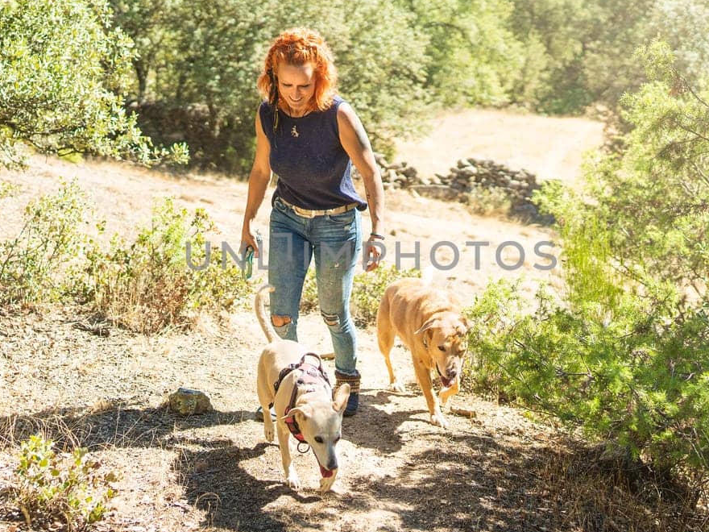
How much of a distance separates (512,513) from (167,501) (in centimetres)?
188

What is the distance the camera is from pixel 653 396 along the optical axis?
13.0 feet

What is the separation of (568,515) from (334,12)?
18.0 m

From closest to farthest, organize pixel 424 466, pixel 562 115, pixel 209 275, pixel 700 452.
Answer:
pixel 700 452, pixel 424 466, pixel 209 275, pixel 562 115

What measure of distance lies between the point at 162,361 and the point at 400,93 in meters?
17.8

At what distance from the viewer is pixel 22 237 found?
7.19 meters

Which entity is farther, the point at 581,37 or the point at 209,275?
the point at 581,37

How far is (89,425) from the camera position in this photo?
495 cm

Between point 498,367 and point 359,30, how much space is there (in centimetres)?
1774

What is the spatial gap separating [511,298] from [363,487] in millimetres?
1931

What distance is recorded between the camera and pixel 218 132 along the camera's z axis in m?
21.9

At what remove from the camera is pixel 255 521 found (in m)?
4.02

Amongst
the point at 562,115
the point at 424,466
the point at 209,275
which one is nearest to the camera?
the point at 424,466

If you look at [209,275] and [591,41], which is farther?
[591,41]

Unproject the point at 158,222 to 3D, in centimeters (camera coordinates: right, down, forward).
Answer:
(-190, -43, 770)

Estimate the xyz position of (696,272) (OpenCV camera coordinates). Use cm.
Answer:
(306, 5, 703)

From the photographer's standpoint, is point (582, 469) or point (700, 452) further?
point (582, 469)

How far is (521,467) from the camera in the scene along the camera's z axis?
5.08 meters

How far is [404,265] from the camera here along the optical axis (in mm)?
12763

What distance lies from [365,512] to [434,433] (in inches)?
52.1

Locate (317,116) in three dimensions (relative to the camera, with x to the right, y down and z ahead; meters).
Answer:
(-0.20, -0.84, 4.43)

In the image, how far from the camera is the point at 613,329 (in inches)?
184

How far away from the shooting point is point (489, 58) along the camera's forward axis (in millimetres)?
38866
